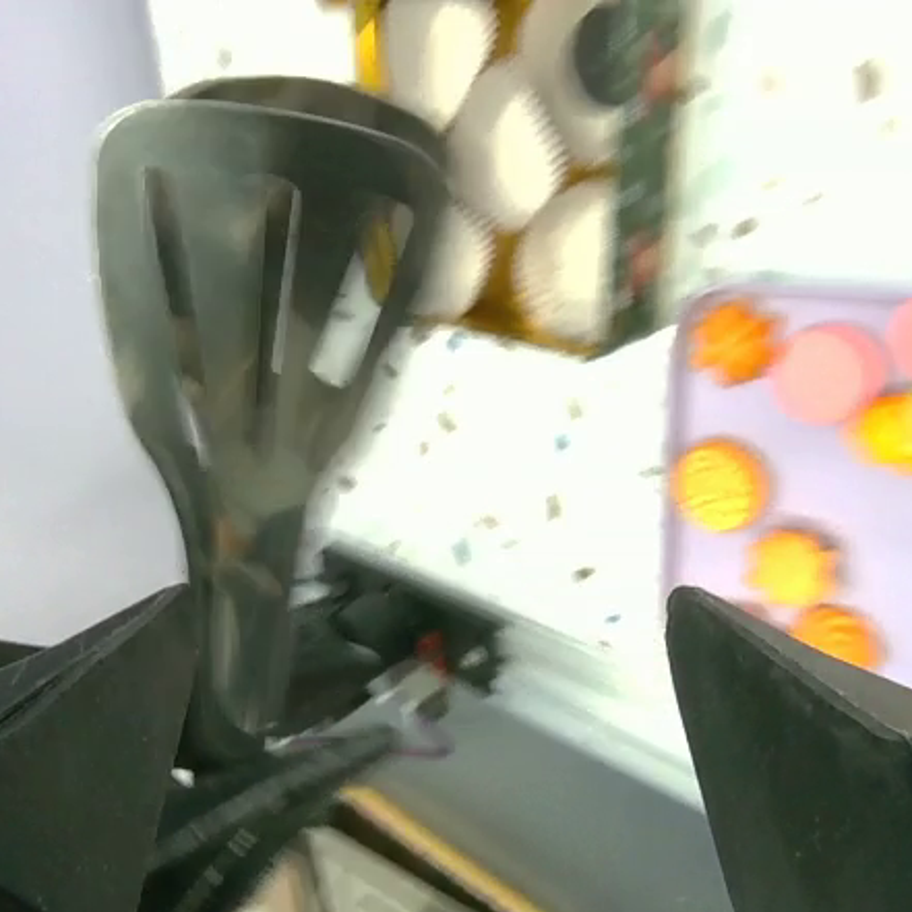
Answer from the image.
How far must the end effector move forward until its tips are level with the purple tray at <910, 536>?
144 mm.

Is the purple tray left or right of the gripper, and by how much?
Right 216 mm.

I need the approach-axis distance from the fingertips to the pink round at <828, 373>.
197 mm.

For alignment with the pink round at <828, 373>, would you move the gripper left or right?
Right.

